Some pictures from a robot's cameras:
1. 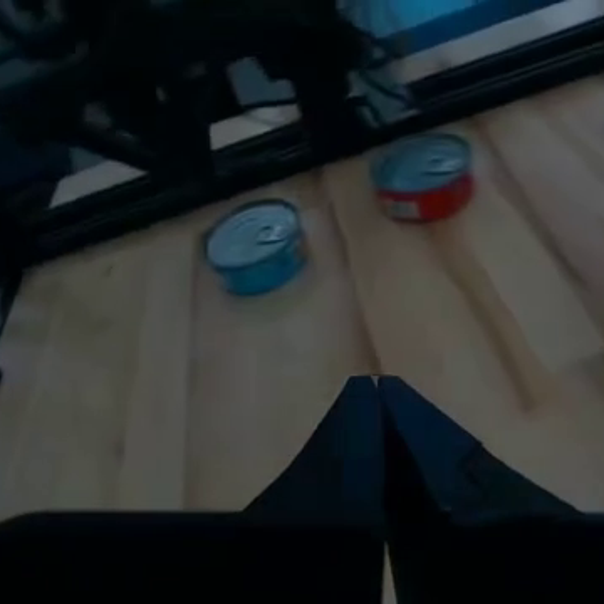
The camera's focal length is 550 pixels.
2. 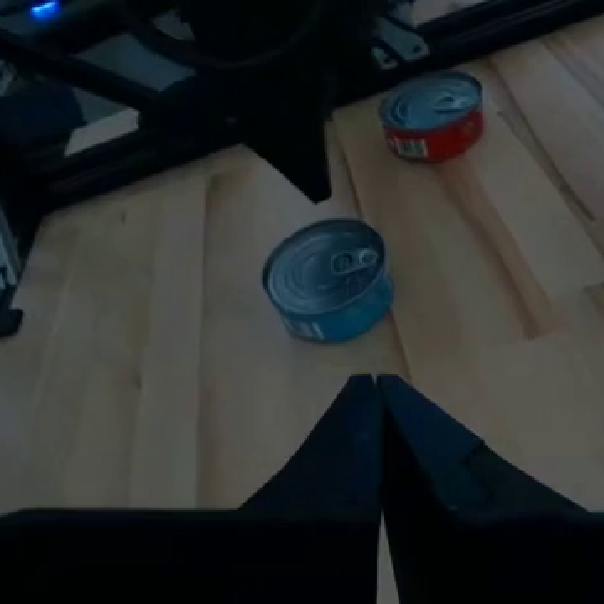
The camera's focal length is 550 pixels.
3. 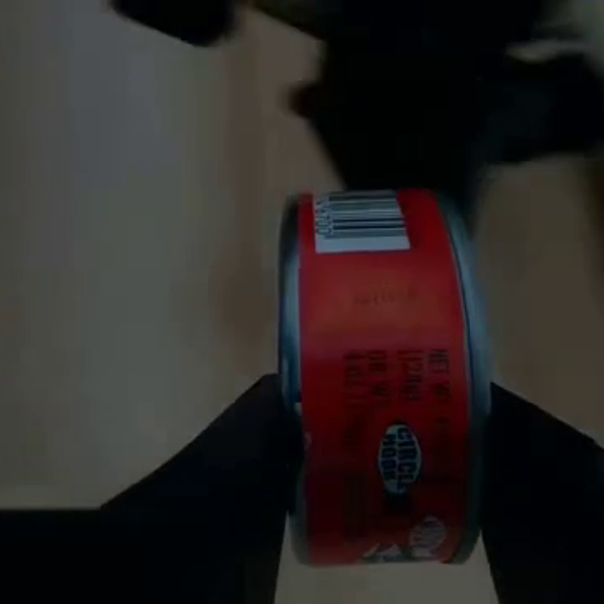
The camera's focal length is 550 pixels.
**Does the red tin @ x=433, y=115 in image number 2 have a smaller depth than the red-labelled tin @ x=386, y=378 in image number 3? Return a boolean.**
False

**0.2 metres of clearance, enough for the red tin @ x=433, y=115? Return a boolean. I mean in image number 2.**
True

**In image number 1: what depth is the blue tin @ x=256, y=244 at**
Around 0.441 metres.

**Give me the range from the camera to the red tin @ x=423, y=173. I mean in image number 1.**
Around 0.447 metres.

